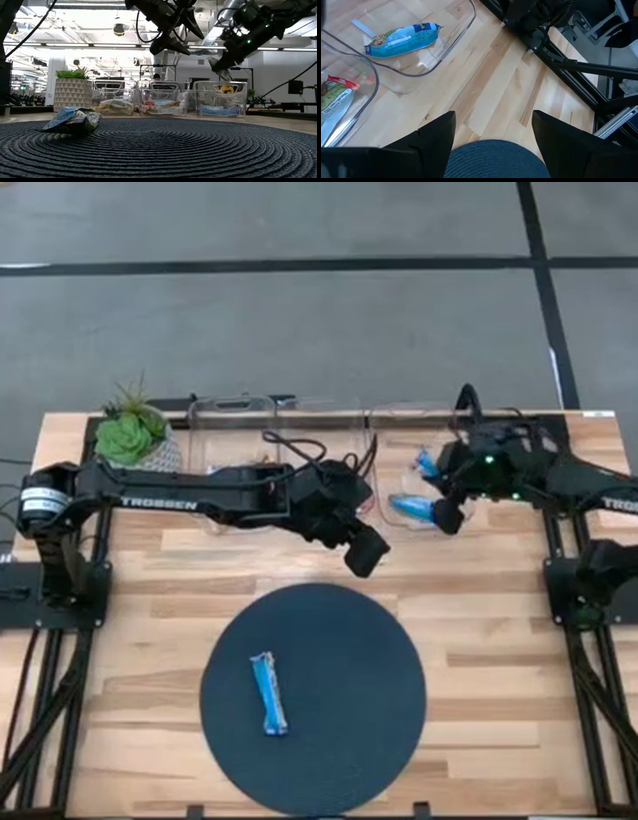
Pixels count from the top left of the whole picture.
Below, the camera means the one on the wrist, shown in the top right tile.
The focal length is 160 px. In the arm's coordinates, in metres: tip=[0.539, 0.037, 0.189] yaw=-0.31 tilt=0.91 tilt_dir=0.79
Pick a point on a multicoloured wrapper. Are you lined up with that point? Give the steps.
Multicoloured wrapper: pixel (335, 99)
Where the gripper would land if it went straight down: (429, 144)
Offset right in the image ≈ -0.128 m
Offset up in the image ≈ 0.044 m
Image right, in the arm's axes = (cos(yaw), sin(yaw)) = (cos(-0.31), sin(-0.31)) = (0.952, -0.305)
Image up, in the arm's axes = (-sin(yaw), cos(yaw)) = (0.305, 0.952)
Move = offset right × image right + offset up × image up = -0.128 × (0.952, -0.305) + 0.044 × (0.305, 0.952) = (-0.108, 0.081) m
Goal = tip + move = (0.539, 0.037) + (-0.108, 0.081) = (0.431, 0.118) m
Length of the move = √((-0.108)² + 0.081²) = 0.135 m
Lined up (within 0.02 m)? 0.135 ≥ 0.02, so no
